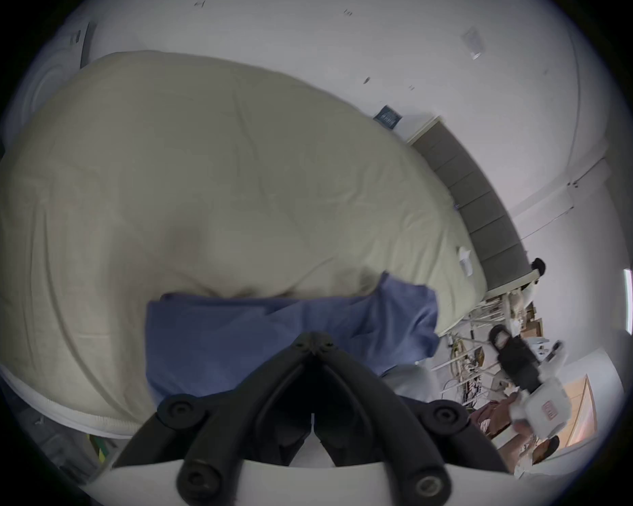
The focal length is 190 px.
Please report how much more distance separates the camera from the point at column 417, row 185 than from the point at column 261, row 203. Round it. 46 centimetres.
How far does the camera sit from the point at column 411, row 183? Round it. 68 centimetres.
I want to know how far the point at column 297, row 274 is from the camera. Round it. 25 centimetres.
